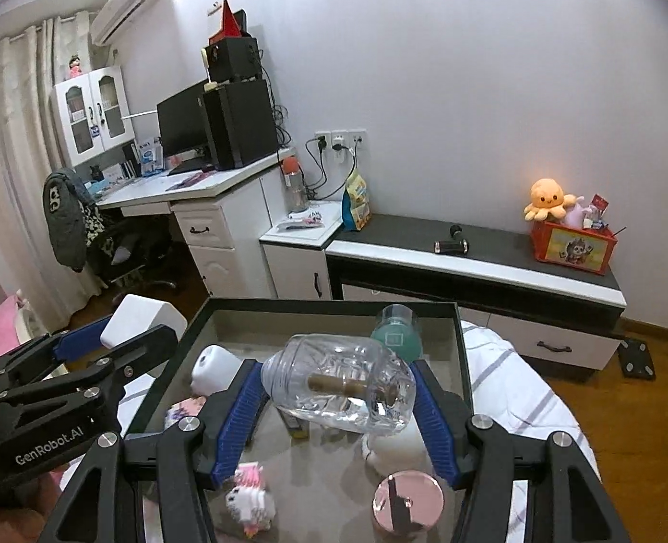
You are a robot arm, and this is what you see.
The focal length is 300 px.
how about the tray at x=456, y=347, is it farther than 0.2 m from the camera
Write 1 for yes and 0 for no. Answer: 1
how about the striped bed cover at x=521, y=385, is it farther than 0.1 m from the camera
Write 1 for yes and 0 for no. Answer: 1
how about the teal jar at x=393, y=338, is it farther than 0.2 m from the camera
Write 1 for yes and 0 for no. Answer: 1
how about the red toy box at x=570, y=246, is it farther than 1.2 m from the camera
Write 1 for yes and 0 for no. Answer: 0
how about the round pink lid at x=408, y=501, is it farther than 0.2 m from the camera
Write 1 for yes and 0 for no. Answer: 0
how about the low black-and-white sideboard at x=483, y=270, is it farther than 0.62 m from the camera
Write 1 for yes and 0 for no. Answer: 1
